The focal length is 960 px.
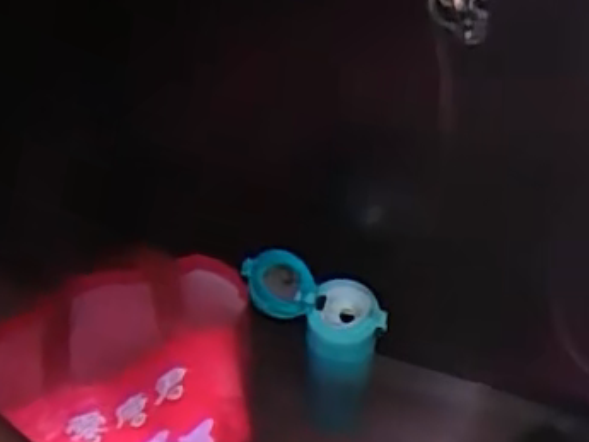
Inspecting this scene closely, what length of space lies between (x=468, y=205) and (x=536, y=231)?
0.059 m

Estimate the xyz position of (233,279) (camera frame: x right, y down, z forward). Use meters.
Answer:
(-0.052, 0.049, 0.813)

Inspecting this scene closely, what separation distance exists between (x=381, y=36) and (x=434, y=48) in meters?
0.061

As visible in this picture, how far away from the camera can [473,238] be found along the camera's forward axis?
2.481 ft

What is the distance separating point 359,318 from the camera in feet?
2.653

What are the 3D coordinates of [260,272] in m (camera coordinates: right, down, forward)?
(-0.028, 0.042, 0.786)

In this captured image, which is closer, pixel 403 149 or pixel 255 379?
pixel 403 149

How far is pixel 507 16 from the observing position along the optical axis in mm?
591

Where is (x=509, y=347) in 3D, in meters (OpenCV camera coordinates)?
(0.196, 0.115, 0.874)

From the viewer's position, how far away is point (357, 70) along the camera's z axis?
1.934 feet

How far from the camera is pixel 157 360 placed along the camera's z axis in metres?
0.763

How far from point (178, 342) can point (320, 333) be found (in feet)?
0.398

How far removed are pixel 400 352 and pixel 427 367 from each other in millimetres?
32

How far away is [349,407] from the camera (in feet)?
3.256

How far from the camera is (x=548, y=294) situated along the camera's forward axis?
0.796 meters

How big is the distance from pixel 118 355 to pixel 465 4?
471 millimetres

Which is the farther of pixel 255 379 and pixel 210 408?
pixel 255 379

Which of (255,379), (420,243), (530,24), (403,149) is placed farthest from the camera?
(255,379)

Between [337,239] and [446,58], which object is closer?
[446,58]

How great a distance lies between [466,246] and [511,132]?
18.1 cm

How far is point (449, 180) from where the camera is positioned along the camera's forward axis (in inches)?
27.15

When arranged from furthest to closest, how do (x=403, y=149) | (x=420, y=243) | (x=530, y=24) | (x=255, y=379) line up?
1. (x=255, y=379)
2. (x=420, y=243)
3. (x=403, y=149)
4. (x=530, y=24)

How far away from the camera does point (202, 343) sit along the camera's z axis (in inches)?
30.49
